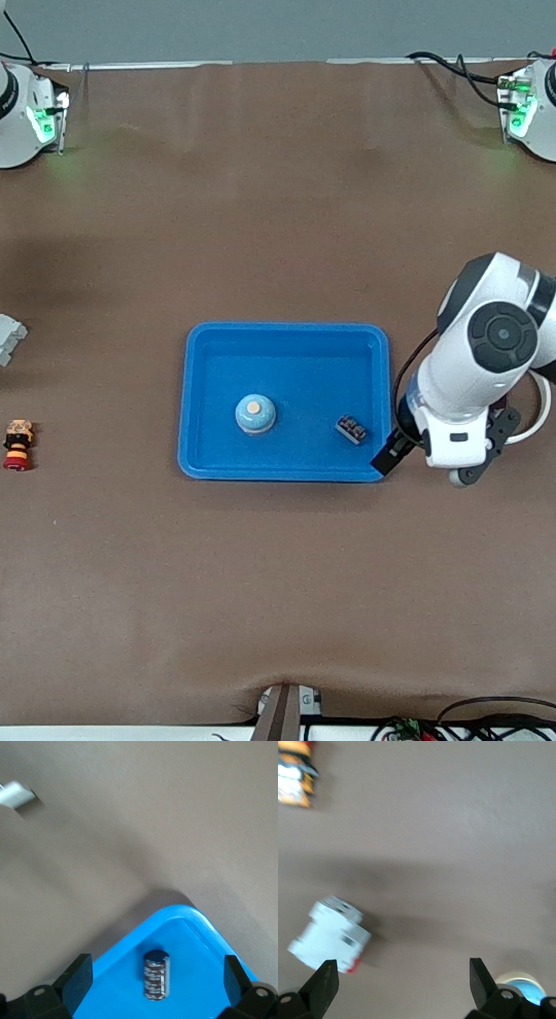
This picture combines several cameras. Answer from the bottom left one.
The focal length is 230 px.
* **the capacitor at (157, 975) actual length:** 5.3 cm.
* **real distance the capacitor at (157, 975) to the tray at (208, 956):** 6.9 cm.
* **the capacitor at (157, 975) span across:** 2.7 cm.
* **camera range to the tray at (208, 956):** 26.9 cm.
